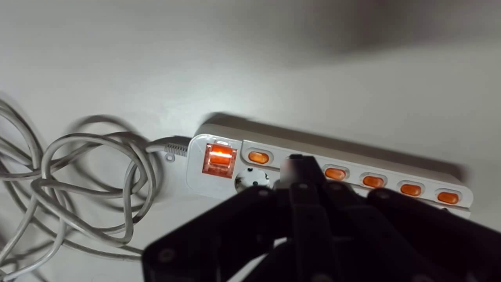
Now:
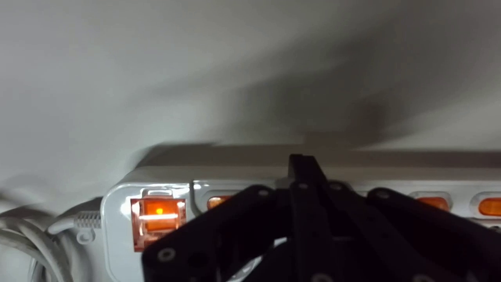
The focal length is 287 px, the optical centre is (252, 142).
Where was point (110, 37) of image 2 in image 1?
[208, 41]
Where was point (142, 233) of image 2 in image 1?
[209, 163]
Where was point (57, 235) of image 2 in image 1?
[148, 153]
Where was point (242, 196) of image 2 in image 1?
on the gripper
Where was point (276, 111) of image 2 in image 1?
[298, 107]
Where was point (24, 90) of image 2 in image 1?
[147, 62]
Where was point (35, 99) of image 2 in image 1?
[153, 69]
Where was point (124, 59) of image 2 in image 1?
[213, 56]
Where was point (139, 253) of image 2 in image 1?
[204, 173]
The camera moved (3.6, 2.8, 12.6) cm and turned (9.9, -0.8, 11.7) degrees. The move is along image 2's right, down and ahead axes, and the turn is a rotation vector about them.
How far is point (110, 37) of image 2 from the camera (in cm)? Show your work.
Same point in image 1: (208, 41)
Lens distortion: small
Without the rotation = (208, 41) rotated by (-9.9, 0.8, -11.7) degrees = (200, 104)
Disparity in x = 200 - 110 = 90 px
Pixels from centre = 200 - 252 = -52 px
Depth = (focal length * move right - pixels from centre * move ahead) / disparity = (287 * 3.6 - (-52) * 12.6) / 90 = (1033.2 - (-655.2)) / 90 = 1688.4 / 90 = 18.8 cm
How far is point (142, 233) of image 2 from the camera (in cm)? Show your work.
Same point in image 1: (209, 163)
Lens distortion: small
Without the rotation = (209, 163) rotated by (-9.9, 0.8, -11.7) degrees = (222, 222)
Disparity in x = 222 - 142 = 80 px
Pixels from centre = 222 - 252 = -30 px
Depth = (focal length * move right - pixels from centre * move ahead) / disparity = (287 * 3.6 - (-30) * 12.6) / 80 = (1033.2 - (-378)) / 80 = 1411.2 / 80 = 17.6 cm
